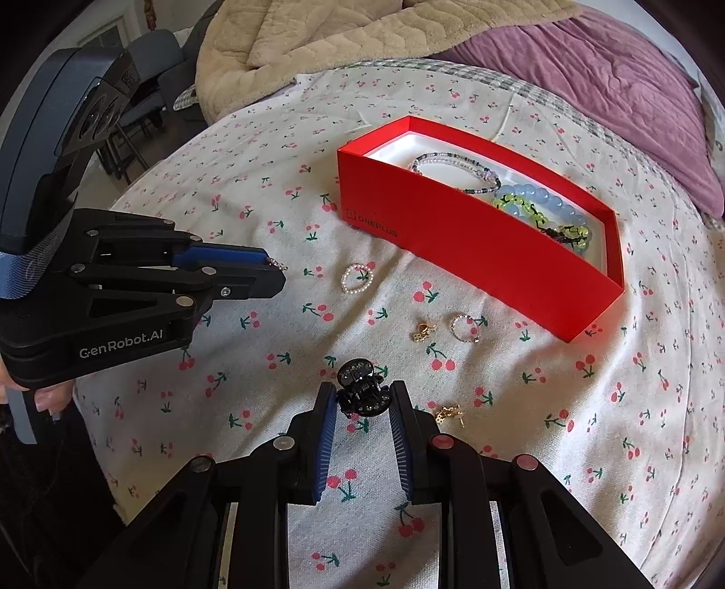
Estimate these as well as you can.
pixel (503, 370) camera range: 0.14 m.
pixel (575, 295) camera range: 0.11 m.
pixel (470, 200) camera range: 0.12 m.
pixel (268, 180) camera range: 0.21 m.
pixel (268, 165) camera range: 0.23 m.
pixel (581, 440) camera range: 0.11 m.
